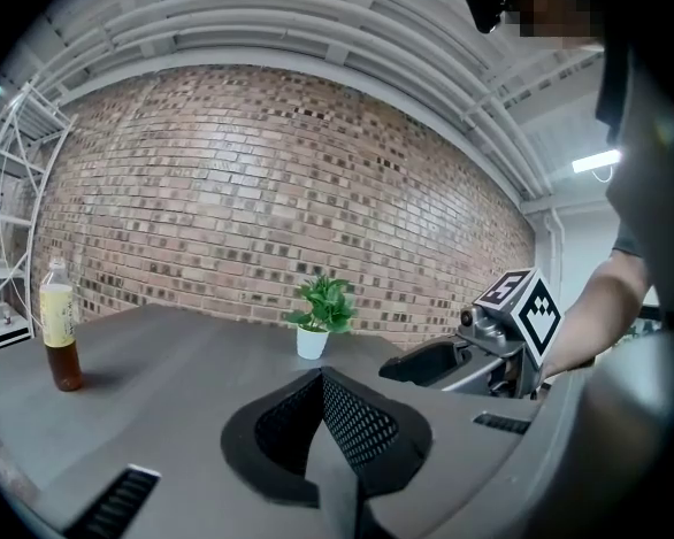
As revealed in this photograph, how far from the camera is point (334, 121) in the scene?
85.8cm

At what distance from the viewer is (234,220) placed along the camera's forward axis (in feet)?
2.278

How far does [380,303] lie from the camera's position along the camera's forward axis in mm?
922

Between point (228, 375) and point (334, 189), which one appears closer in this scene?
point (228, 375)

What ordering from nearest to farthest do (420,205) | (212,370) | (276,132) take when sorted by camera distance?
(212,370) → (276,132) → (420,205)

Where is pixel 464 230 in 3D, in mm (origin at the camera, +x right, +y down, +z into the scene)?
(975, -308, 1179)

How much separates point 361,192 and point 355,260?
37.0cm

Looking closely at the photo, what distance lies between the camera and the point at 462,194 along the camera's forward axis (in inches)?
47.07

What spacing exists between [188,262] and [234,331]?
0.391 metres

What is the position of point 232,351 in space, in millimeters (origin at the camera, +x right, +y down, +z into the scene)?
(-301, 237, 423)

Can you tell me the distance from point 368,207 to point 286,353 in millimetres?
796

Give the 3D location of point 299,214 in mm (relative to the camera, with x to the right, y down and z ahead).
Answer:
(-173, -262, 790)

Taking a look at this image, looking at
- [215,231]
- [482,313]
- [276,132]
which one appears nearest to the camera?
[482,313]

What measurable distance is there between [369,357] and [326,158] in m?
0.966

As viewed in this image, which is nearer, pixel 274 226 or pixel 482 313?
pixel 482 313

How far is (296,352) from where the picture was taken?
1.731 ft

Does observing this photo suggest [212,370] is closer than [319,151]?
Yes

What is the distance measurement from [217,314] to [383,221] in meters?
0.955

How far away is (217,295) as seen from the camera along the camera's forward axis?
66.6 cm

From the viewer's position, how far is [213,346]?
411mm

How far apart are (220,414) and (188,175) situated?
97.0cm

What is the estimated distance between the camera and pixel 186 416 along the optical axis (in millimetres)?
161

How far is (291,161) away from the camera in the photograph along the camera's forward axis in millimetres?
779
